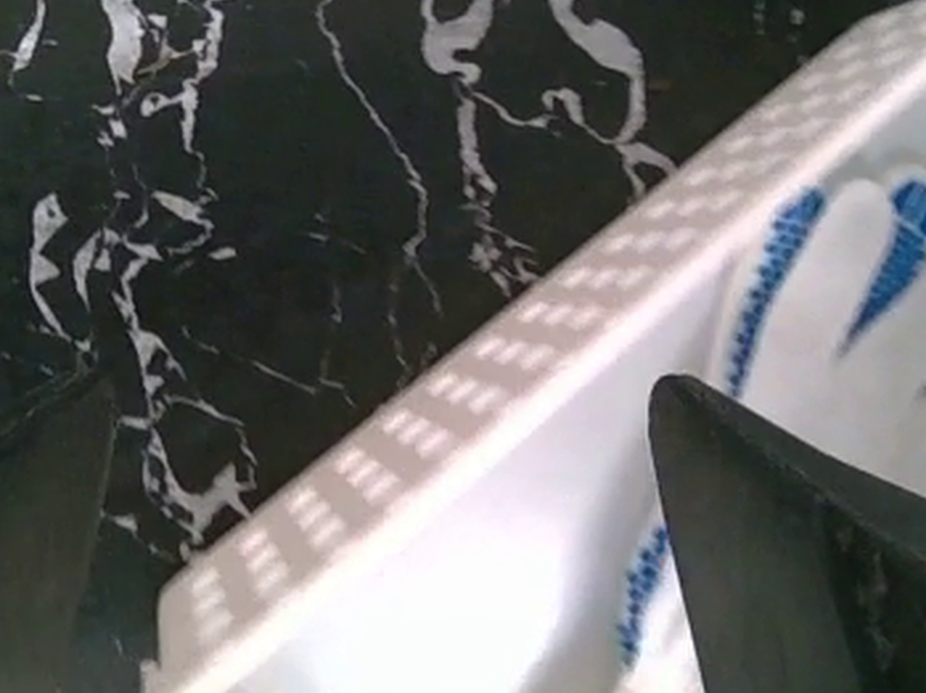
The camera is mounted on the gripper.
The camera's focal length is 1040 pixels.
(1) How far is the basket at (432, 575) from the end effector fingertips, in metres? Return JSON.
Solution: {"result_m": 0.152}
